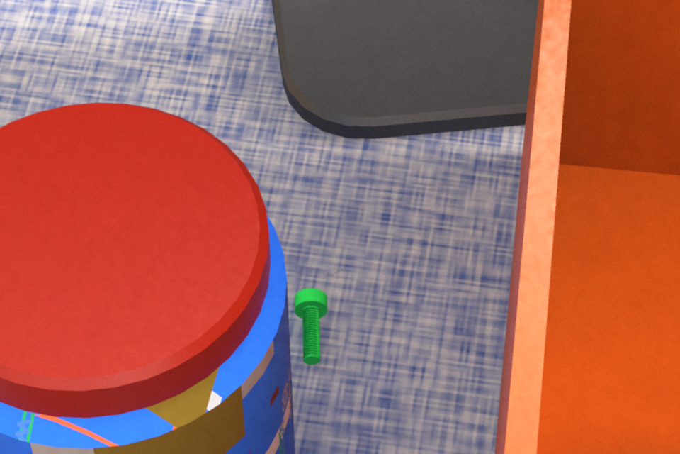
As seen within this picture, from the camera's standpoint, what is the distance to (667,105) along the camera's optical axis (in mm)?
565

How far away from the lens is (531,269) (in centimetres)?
36.2

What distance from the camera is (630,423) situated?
1.760 ft

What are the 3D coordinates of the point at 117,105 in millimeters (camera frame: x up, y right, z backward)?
(29, -53, -463)

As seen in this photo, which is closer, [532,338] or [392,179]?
[532,338]

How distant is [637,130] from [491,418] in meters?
0.100

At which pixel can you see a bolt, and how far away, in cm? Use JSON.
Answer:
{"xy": [311, 314], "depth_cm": 55.4}

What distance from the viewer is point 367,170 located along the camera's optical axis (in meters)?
0.595

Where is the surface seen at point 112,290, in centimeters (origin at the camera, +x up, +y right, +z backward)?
(-1.4, -5.0, -43.0)

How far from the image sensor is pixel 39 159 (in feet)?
1.485

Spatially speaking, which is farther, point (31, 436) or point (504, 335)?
point (504, 335)

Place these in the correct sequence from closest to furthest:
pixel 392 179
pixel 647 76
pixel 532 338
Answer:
1. pixel 532 338
2. pixel 647 76
3. pixel 392 179

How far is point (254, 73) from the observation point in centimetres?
61.9

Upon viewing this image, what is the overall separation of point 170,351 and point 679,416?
177 mm

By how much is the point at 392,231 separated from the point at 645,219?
75 mm

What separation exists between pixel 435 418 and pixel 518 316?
0.190m

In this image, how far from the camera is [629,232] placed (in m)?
0.576

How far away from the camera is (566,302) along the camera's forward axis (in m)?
0.561
